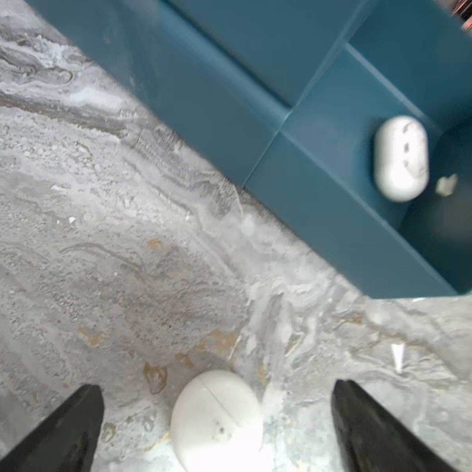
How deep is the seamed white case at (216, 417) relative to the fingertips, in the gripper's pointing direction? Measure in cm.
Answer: approximately 2.0 cm
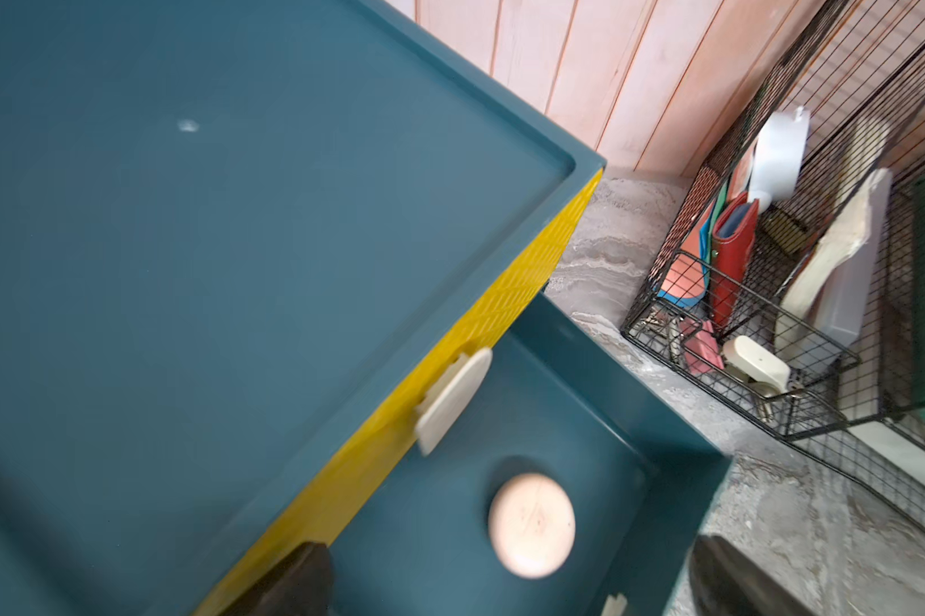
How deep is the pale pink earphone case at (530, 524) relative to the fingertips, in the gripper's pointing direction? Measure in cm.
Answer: approximately 7.7 cm
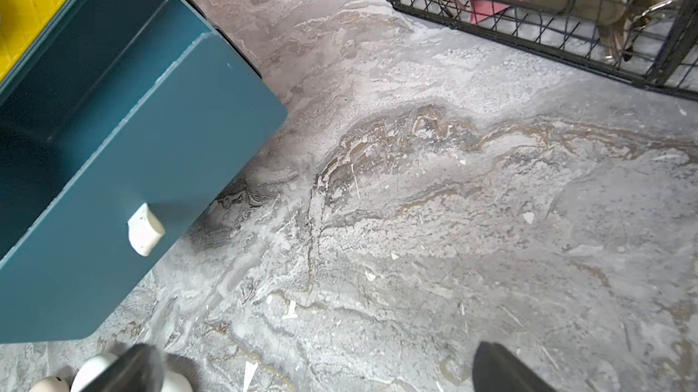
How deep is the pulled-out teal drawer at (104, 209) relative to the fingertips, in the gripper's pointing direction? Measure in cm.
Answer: approximately 7.9 cm
